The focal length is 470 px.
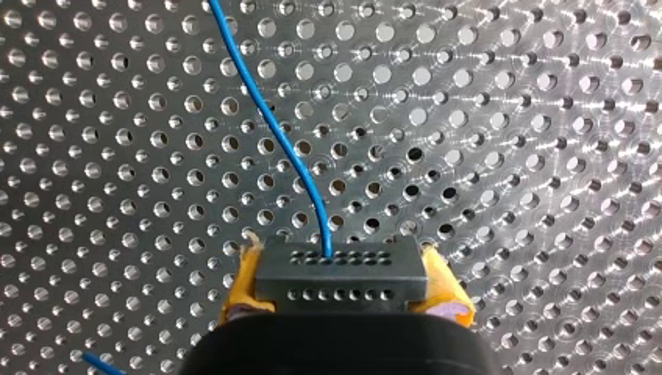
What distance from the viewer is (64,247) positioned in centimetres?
28.3

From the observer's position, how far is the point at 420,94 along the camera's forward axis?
0.240 metres

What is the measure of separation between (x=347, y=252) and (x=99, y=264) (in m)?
0.220

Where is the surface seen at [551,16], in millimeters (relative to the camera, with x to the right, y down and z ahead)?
(104, -88, 225)

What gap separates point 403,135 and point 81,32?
18.0cm

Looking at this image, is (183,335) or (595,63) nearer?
(595,63)

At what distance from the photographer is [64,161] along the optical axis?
0.886 ft

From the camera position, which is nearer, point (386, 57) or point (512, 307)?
point (386, 57)

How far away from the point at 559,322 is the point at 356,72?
174 millimetres

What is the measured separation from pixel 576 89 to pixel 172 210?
0.731ft

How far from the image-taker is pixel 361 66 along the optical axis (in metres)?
0.240

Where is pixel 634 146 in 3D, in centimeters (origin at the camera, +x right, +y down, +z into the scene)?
(15.0, -2.7, 23.4)

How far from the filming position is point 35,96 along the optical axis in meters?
0.263

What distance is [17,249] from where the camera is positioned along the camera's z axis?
28.8cm

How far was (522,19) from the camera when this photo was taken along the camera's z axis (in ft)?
0.745

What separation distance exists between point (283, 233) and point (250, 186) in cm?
3.2

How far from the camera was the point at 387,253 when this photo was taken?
11.9 cm

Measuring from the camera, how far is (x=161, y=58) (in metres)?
0.251

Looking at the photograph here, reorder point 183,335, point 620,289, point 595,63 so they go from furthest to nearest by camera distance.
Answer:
point 183,335 > point 620,289 > point 595,63

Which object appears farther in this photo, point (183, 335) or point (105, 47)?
point (183, 335)

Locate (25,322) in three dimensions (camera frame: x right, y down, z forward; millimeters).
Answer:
(-194, 77, 298)

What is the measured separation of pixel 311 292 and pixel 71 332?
25.0cm

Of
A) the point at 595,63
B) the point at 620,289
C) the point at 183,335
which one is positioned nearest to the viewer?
the point at 595,63
